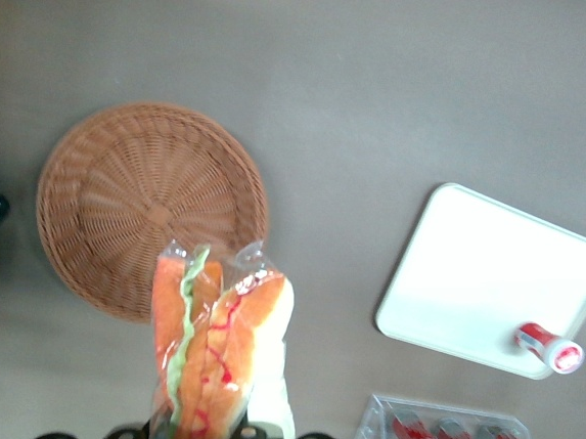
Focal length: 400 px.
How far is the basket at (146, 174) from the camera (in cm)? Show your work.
True size: about 28.2 cm
Edge pixels: (53, 265), (232, 137)
Apparent size = sqrt((232 - 53)^2 + (265 - 137)^2) = 220 px
Distance from the camera = focal length * true size / apparent size = 400 * 28.2 / 220 = 51.3 cm
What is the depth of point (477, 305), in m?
0.676
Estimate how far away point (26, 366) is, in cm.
58.7
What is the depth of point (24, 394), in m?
0.598
